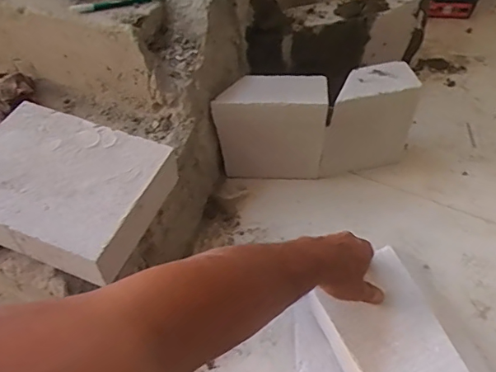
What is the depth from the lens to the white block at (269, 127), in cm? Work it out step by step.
Opposite edges: (211, 112), (327, 112)
Real span across the view ≈ 22.1 cm
Span in pixels = 327 - 211 = 116 px
Focal length ≈ 470 px
Distance = focal length · real span / span in pixels = 470 · 22.1 / 116 = 89.5 cm
